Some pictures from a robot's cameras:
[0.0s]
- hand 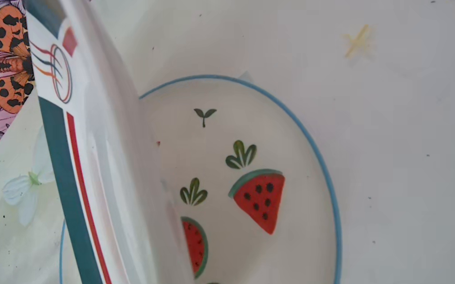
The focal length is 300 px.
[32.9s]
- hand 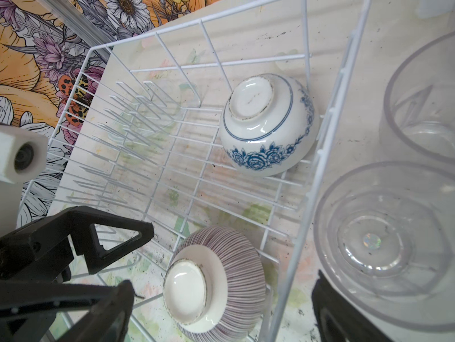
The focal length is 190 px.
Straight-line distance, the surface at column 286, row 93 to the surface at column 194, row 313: 19.7 centimeters.
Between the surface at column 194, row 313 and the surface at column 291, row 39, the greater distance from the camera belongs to the surface at column 291, row 39.
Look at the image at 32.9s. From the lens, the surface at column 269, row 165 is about 20.3 centimeters away.
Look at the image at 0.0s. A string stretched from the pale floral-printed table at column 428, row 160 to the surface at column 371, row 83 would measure 5.5 centimeters.
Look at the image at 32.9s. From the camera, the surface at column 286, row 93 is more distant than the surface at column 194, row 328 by 2.8 centimeters.
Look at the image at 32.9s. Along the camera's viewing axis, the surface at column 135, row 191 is 36.3 centimeters out.
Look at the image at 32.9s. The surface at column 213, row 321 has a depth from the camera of 15.1 centimeters.
